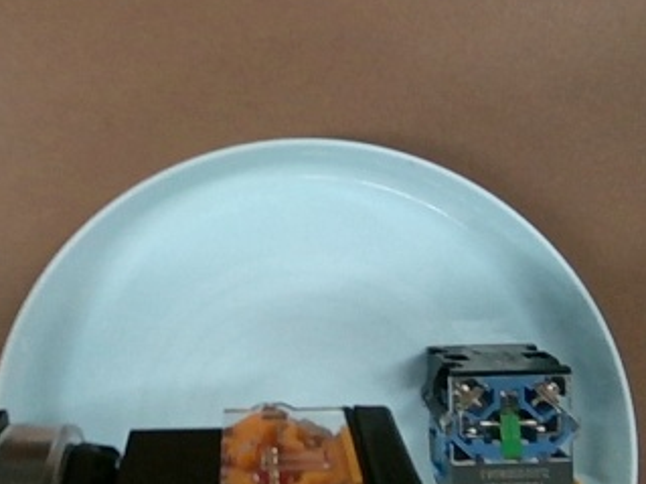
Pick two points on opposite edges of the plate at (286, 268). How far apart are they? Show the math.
Real size ≈ 16.2 cm
Edge pixels: (54, 260), (621, 365)
Size in pixels = sqrt((621 - 54)^2 + (365 - 260)^2) = 577 px
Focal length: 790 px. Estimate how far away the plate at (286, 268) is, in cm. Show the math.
Depth = focal length * real size / size in pixels = 790 * 16.2 / 577 = 22.2 cm
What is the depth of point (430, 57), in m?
0.237
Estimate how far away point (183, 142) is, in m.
0.243
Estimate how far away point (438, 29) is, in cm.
23.6
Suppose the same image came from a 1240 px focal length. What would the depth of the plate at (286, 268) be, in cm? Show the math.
Depth = focal length * real size / size in pixels = 1240 * 16.2 / 577 = 34.8 cm
